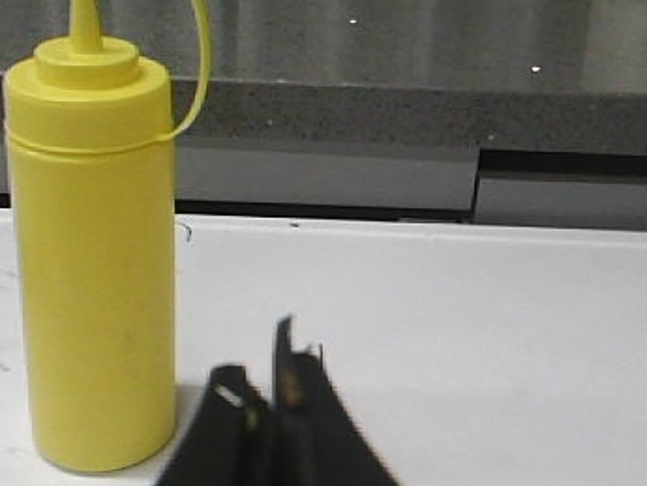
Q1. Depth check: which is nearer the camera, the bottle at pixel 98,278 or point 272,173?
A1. the bottle at pixel 98,278

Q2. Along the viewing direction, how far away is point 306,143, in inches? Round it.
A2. 23 in

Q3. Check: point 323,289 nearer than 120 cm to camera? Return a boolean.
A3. true

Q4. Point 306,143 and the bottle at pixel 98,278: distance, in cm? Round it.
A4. 27 cm

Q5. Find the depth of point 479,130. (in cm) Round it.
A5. 57 cm

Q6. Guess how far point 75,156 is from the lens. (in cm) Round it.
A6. 32 cm

